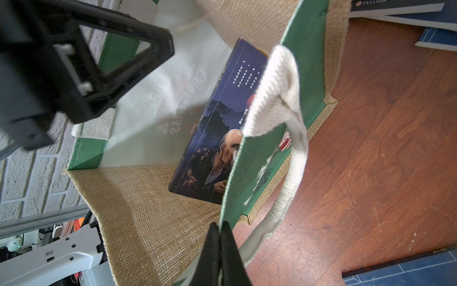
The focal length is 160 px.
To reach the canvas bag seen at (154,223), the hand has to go left.
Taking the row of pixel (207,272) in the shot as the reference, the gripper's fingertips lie above it.
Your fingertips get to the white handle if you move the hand 2 cm to the right, 8 cm up and 1 cm forward.
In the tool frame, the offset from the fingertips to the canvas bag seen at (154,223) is 8 cm to the left, 7 cm down and 6 cm forward.
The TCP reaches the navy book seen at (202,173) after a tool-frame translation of 3 cm to the left, 5 cm down and 12 cm forward.
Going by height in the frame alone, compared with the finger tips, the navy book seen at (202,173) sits higher.
